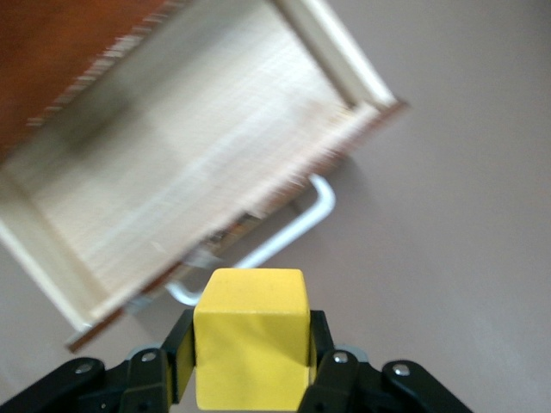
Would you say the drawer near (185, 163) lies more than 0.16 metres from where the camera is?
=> yep
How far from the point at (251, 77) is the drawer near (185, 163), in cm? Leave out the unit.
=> 10
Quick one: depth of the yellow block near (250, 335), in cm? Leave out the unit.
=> 14
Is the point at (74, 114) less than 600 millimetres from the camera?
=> yep
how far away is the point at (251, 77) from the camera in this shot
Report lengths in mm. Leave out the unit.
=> 305
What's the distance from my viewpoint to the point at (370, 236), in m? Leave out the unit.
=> 0.43
